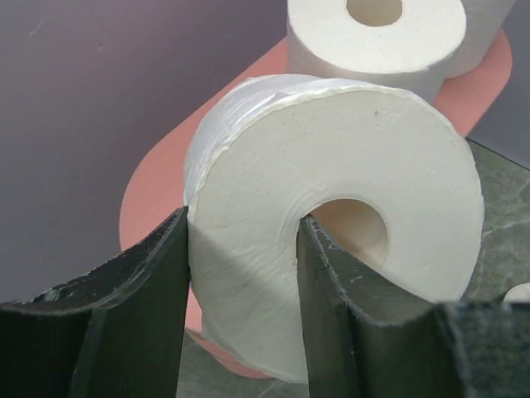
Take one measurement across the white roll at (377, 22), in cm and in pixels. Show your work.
True span ≈ 10.6 cm
Edges: (288, 3), (461, 40)
Span in pixels = √((461 - 288)² + (40 - 3)²) = 177 px
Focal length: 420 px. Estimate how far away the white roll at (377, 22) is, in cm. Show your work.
Distance from the camera = focal length × true span / span in pixels = 420 × 10.6 / 177 = 25.2 cm
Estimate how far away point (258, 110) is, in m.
0.13
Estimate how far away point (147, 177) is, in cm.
30.3
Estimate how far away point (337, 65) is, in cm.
23.3
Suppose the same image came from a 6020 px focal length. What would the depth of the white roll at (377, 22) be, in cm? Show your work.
Distance from the camera = focal length × true span / span in pixels = 6020 × 10.6 / 177 = 360.5 cm
